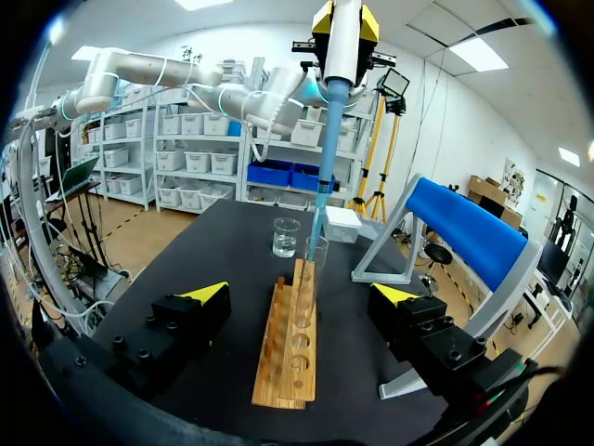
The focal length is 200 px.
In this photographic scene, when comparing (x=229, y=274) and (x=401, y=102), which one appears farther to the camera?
(x=401, y=102)

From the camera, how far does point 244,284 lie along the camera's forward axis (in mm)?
374

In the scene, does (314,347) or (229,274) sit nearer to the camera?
(314,347)

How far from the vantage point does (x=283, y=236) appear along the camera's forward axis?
46.0 cm

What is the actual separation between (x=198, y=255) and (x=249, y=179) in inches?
58.14

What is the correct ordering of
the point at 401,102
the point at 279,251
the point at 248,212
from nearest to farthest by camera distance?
1. the point at 279,251
2. the point at 248,212
3. the point at 401,102

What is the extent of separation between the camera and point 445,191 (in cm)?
25.1

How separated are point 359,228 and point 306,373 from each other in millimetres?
475

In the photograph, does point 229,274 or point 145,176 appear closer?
point 229,274

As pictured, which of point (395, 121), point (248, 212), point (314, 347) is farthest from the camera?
point (395, 121)

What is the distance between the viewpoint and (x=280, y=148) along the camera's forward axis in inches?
89.75

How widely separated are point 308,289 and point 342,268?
305mm

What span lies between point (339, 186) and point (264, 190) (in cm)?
84.4

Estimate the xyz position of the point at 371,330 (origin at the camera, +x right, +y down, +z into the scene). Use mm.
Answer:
(131, 208, 303)

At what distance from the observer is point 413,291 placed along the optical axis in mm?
411

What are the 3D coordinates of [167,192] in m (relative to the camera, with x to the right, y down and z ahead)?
(-1.555, -0.292, 1.889)

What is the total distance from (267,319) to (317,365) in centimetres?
12.0

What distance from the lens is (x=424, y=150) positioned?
7.192ft

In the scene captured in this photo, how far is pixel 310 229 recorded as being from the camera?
0.647m

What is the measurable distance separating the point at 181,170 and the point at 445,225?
2422 mm

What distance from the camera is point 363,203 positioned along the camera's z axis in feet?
5.992

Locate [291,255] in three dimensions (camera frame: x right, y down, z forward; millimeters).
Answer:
(-23, 97, 494)

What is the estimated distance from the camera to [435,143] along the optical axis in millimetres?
2139
